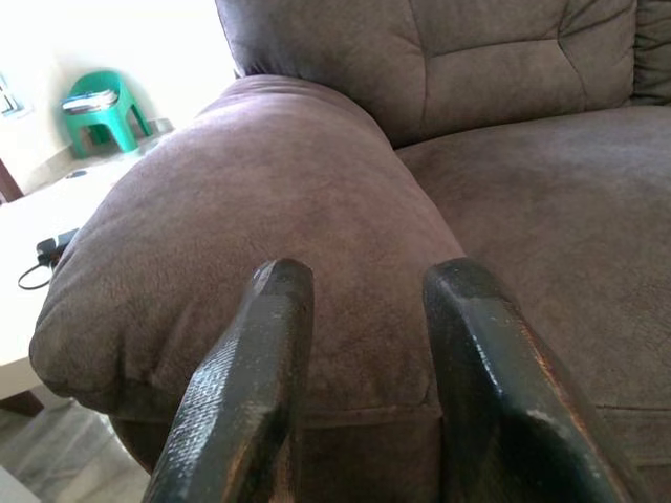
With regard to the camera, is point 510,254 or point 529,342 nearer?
point 529,342

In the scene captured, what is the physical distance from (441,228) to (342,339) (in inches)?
5.64

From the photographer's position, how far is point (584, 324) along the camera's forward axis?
1.037 ft

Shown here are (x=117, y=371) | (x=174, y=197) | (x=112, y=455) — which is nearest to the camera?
(x=117, y=371)

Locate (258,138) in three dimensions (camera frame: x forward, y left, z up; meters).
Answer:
(0.316, 0.061, 0.084)

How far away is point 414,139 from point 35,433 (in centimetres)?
95.2

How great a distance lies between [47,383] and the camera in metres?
0.21

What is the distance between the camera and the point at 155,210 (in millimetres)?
230

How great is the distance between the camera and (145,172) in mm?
281

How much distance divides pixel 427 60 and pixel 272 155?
46.7 centimetres

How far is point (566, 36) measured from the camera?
67.7cm

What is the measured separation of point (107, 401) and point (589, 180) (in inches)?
18.38

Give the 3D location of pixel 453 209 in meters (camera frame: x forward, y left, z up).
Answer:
(0.454, -0.123, 0.045)

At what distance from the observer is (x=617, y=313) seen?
31.8 cm

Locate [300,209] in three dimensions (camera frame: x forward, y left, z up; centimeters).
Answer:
(23.8, 2.2, 2.3)

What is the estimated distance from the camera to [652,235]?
1.188ft

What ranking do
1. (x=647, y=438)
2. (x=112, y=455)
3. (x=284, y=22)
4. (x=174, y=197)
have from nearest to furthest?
(x=174, y=197)
(x=647, y=438)
(x=284, y=22)
(x=112, y=455)

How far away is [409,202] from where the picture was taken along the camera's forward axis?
305 millimetres

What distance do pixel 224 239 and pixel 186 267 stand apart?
0.02m

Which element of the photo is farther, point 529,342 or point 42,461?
point 42,461

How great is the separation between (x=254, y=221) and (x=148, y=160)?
0.14 m

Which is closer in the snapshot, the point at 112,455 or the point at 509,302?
the point at 509,302

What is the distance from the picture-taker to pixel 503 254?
1.237ft
